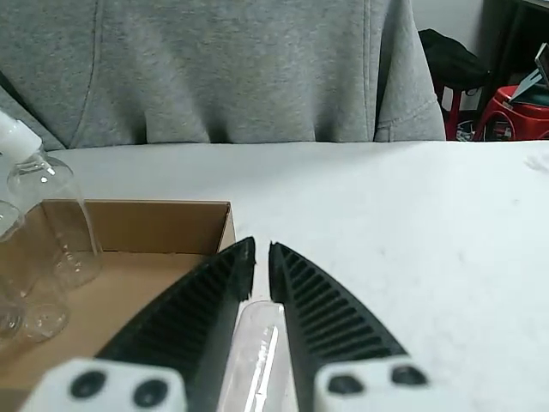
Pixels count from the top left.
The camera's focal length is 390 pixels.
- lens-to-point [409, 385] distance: 7.5 centimetres
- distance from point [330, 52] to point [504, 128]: 166.7 centimetres
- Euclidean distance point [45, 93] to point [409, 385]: 48.0 centimetres
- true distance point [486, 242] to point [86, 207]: 32.9 centimetres
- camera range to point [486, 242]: 33.5 centimetres
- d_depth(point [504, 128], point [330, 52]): 135.2 centimetres
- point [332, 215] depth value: 37.1 centimetres
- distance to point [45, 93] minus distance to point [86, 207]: 13.1 centimetres
